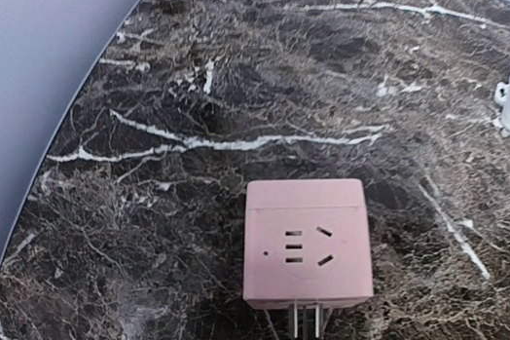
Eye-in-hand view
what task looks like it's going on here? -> it's not clear, but it may involve picking up or moving the pink plug adapter.
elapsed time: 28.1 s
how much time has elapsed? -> 28.1 seconds have elapsed.
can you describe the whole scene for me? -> a pink plug adapter with socket slots on its face and metal prongs at the bottom rests on a dark brown and grey marble-look surface with white veins. a smooth greyish curved shape fills the upper left corner, and part of a small white object peeks in at the right edge.
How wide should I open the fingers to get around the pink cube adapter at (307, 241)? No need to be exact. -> Approximately 0.06 metres.
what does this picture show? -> a pink cube-shaped plug adapter sits on a dark marble-patterned surface with white veins.
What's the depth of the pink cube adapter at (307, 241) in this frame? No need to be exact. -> Approximately 0.15 metres.
